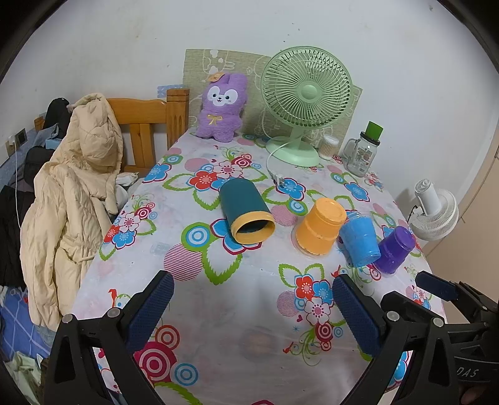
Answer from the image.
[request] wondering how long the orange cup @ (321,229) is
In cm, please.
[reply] 9.0
